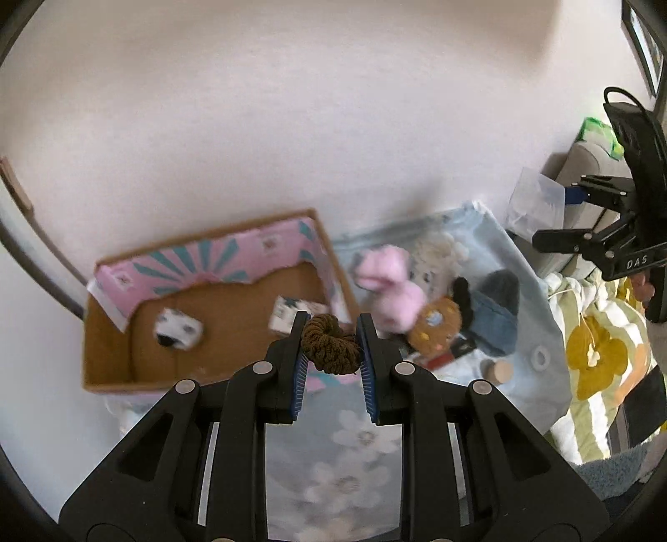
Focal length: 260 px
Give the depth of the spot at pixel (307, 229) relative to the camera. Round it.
Close to 31cm.
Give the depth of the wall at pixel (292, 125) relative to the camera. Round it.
Close to 21cm.
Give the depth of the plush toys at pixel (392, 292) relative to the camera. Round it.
Close to 30cm.
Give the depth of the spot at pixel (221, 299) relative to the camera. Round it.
Close to 33cm.
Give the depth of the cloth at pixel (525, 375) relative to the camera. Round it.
Close to 28cm.
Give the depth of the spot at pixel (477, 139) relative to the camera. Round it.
Close to 26cm.
